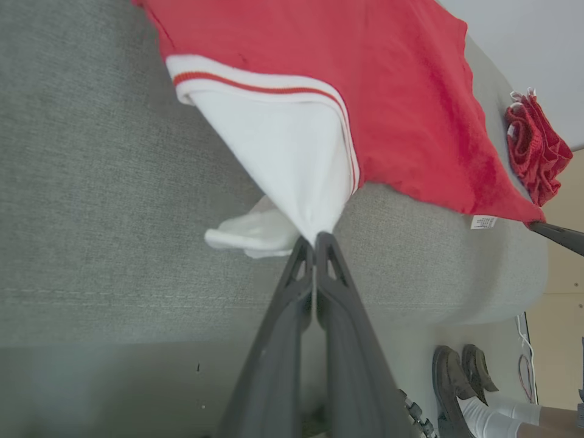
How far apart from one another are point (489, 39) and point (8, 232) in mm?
888

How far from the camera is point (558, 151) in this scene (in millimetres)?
408

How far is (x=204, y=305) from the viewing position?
0.17 meters

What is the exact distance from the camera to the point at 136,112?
15.4 centimetres

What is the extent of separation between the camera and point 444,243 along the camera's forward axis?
0.998 ft

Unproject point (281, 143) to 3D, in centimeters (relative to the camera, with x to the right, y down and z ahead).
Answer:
(-0.4, -3.1, 12.1)

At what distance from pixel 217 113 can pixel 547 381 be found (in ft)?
5.63

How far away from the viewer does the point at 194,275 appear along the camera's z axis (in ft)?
0.56

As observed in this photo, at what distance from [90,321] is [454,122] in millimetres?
344

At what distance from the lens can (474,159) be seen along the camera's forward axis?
0.30 metres

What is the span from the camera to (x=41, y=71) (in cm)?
13.3

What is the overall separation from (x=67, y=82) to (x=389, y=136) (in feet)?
0.73

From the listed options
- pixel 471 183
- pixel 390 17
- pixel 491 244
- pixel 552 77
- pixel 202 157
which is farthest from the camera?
pixel 552 77

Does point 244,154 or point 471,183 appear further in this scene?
point 471,183

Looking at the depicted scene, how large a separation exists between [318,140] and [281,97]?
0.03 metres

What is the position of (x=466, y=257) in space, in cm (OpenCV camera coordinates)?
(20.0, 4.4, 32.8)

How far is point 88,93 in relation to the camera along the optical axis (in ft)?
0.47

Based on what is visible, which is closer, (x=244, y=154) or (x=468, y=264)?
(x=244, y=154)

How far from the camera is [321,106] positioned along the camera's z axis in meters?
0.13

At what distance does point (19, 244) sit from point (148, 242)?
51mm

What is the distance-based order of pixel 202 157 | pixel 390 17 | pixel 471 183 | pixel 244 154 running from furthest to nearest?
pixel 471 183, pixel 390 17, pixel 202 157, pixel 244 154

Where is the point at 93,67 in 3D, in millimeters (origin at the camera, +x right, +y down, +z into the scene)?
(-96, -74, 143)

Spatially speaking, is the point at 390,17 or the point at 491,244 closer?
the point at 390,17
